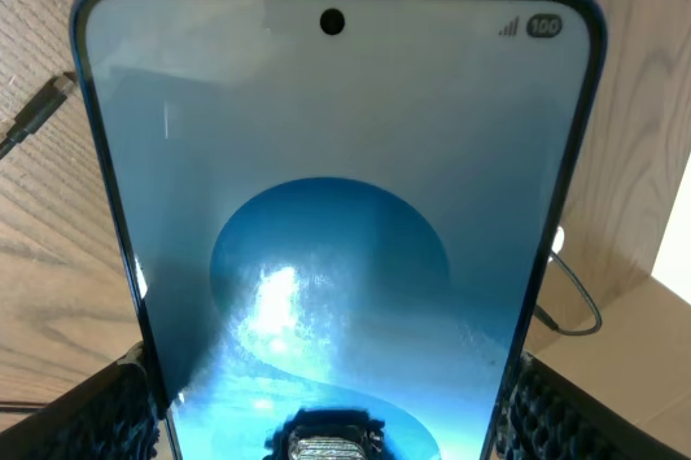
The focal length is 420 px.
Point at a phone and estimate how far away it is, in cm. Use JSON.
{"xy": [339, 131], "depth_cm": 6.7}
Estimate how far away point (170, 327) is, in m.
0.09
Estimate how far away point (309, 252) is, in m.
0.08
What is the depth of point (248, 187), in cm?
7.2
